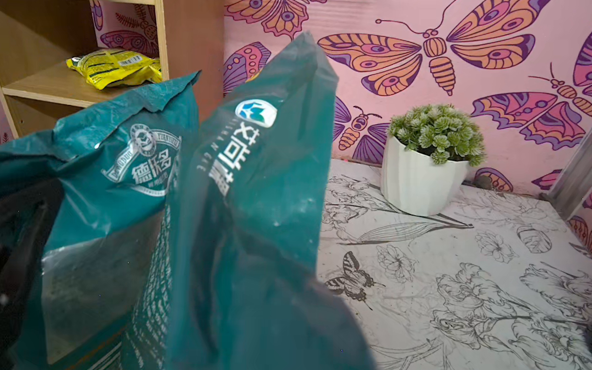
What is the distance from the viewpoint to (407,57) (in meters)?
0.630

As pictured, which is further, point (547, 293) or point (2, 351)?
point (547, 293)

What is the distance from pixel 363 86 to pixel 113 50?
495 millimetres

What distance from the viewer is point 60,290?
0.151m

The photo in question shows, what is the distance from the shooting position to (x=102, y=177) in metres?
0.165

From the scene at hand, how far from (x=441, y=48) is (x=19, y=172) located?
26.46 inches

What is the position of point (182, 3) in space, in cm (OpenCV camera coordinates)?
(-15.6, -23.2, 38.4)

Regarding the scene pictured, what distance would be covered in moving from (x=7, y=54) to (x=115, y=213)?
491 millimetres

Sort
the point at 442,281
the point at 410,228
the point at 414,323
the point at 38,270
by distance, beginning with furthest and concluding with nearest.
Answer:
the point at 410,228 → the point at 442,281 → the point at 414,323 → the point at 38,270

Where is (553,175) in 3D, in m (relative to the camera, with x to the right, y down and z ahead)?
(0.496, -0.025, 0.723)

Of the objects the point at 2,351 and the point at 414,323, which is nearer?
the point at 2,351

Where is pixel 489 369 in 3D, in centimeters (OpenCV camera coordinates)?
(21.1, 19.0, 42.3)

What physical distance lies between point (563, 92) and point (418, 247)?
382mm

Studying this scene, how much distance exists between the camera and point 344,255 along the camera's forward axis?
513 millimetres

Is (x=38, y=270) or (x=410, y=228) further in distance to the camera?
(x=410, y=228)

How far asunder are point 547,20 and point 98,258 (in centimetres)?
73.1

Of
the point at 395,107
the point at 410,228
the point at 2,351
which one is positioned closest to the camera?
the point at 2,351

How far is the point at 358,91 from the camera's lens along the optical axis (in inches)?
26.53

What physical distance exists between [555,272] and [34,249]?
2.188ft

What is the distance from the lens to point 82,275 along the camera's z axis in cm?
15.8

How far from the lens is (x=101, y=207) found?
0.162 metres

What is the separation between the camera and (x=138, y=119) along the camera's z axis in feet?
0.600

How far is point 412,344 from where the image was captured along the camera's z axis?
42.5 cm
